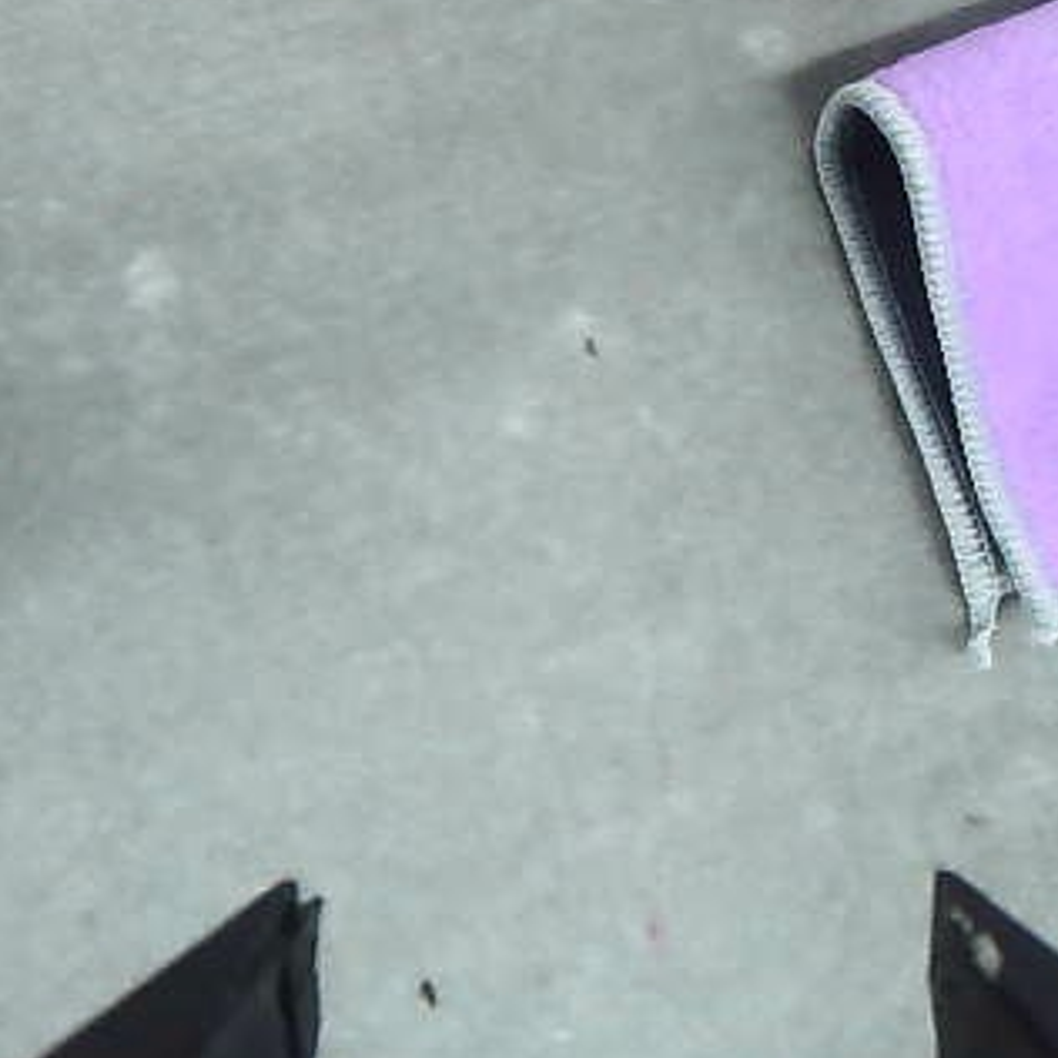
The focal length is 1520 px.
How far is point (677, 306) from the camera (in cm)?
29.7
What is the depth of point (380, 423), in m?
0.283
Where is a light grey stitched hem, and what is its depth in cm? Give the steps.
Position in the image: (996, 564)
Endpoints: (850, 84), (1011, 588)
Size in the image = √((1011 - 850)² + (588 - 84)²) = 529 px
Real size ≈ 10.3 cm
Distance = focal length · real size / size in the image = 1520 · 10.3 / 529 = 29.6 cm
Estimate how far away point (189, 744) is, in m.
0.273
